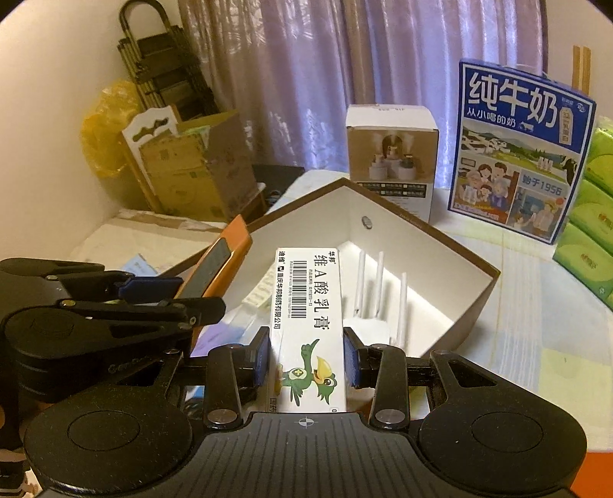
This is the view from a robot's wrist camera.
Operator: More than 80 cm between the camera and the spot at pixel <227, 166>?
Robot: Yes
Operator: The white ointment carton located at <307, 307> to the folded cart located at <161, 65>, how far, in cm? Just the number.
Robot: 177.6
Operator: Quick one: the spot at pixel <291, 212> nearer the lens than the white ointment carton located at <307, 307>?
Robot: No
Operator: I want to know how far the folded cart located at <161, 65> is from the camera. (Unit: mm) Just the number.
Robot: 1188
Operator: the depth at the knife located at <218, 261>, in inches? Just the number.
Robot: 7.8
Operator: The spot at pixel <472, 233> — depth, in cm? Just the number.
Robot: 43.5
